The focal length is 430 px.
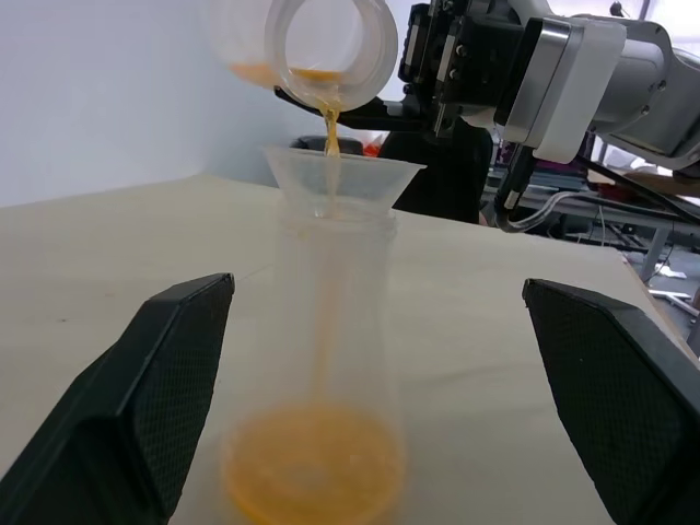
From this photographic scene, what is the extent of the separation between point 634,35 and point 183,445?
0.234m

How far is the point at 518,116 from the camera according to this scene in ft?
0.582

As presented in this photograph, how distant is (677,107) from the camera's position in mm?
203

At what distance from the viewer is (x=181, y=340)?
0.070 meters

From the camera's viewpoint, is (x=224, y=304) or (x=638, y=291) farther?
(x=638, y=291)

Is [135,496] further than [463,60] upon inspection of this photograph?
No

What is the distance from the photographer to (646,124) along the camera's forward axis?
8.18 inches

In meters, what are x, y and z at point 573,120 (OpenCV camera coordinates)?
(0.090, -0.058, 0.171)

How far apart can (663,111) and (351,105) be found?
0.151 metres

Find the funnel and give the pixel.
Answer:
[341,181]

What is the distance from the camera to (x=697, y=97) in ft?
0.652

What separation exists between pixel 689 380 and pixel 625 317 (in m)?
0.014

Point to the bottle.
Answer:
(329,362)

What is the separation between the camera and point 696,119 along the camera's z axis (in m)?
0.204

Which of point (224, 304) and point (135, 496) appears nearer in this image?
point (135, 496)

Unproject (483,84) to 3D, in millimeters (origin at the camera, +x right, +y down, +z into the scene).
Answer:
(54, -73, 172)

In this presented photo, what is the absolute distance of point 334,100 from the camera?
18.4 cm

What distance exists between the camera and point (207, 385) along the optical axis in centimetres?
8.3

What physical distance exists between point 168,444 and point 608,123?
0.750 feet
